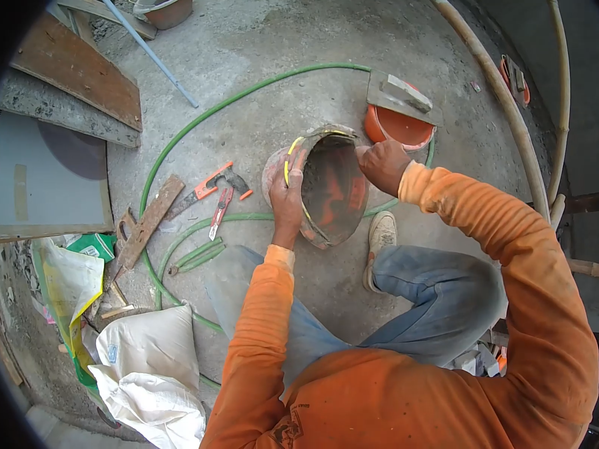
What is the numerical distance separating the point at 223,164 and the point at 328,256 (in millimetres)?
452

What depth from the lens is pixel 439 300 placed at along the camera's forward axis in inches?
13.77

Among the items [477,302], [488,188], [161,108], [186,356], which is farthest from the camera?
[161,108]

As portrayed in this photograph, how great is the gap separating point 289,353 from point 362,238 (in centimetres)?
46.6

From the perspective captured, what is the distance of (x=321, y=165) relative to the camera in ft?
2.260

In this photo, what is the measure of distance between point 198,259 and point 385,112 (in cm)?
73.0

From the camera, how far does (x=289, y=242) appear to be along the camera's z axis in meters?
0.431

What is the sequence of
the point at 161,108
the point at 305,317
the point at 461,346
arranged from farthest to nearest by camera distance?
1. the point at 161,108
2. the point at 305,317
3. the point at 461,346

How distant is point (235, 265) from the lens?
1.468 ft

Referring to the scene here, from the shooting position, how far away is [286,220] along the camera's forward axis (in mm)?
419

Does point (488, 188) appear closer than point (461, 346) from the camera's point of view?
Yes

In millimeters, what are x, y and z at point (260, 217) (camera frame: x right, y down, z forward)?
(-122, -22, 705)

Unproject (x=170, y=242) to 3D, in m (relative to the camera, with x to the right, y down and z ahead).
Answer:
(-0.426, 0.058, 0.674)

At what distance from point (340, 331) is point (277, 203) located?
1.894 ft

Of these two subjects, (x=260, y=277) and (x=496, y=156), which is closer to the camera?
(x=260, y=277)

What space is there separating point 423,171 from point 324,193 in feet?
1.312

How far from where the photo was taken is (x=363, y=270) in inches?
30.04

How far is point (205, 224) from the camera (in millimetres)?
667

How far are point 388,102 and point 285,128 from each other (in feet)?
1.111

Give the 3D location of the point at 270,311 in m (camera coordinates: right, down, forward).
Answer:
(-0.051, 0.145, 0.367)

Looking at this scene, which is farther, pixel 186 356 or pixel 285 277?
pixel 186 356

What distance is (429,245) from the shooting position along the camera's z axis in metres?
0.776

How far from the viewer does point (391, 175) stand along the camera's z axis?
1.136 ft
